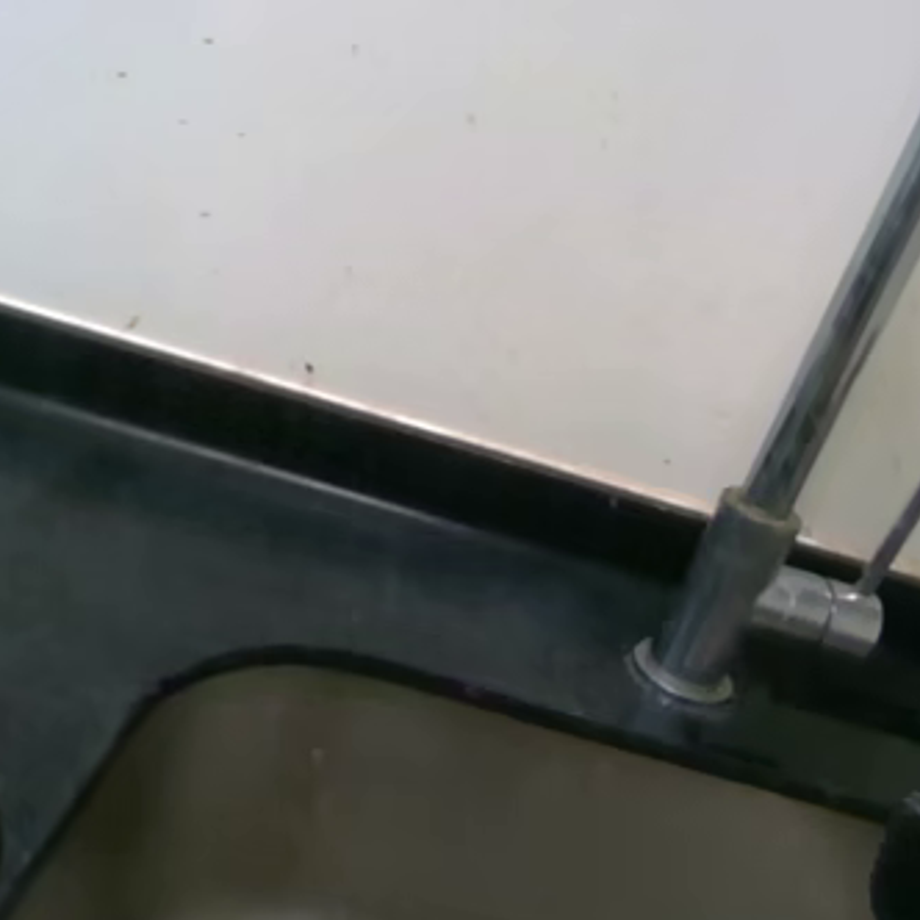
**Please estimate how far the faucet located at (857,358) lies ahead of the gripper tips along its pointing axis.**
11.7 inches

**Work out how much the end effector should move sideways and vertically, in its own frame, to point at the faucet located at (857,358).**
right by 6.7 inches / down by 1.9 inches

